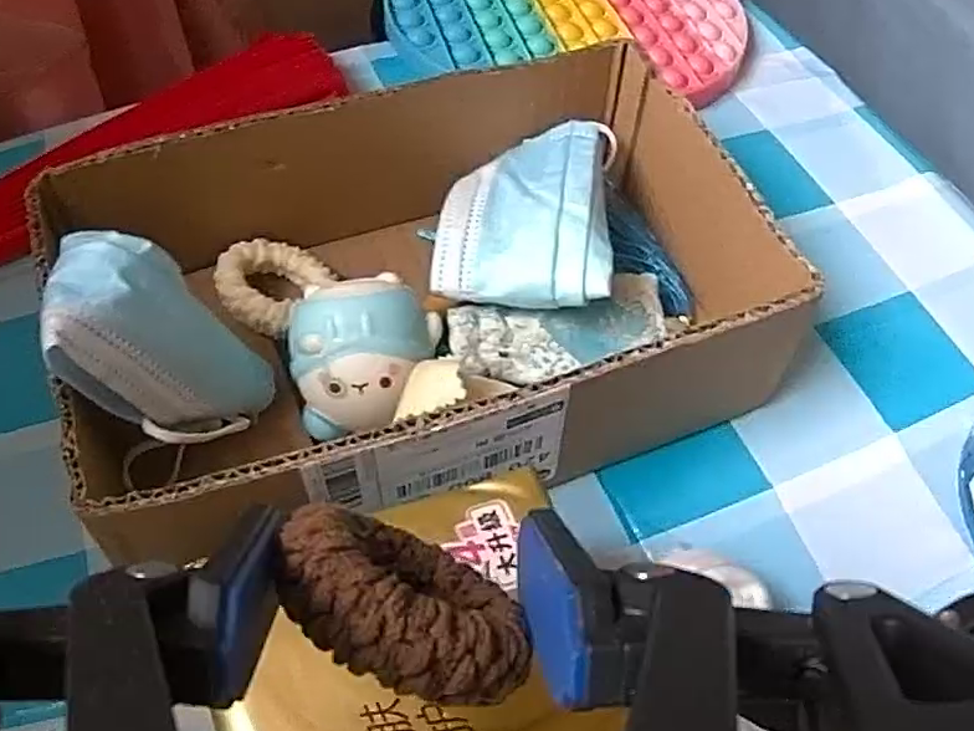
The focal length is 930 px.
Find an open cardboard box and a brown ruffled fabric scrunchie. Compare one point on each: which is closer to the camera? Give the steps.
Open cardboard box: at (700, 371), depth ≈ 27.1 cm
Brown ruffled fabric scrunchie: at (401, 606), depth ≈ 12.4 cm
Depths: 12.4 < 27.1
Closer to the camera: brown ruffled fabric scrunchie
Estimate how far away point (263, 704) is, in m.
0.19
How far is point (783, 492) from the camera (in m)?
0.29
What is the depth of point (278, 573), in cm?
12.6
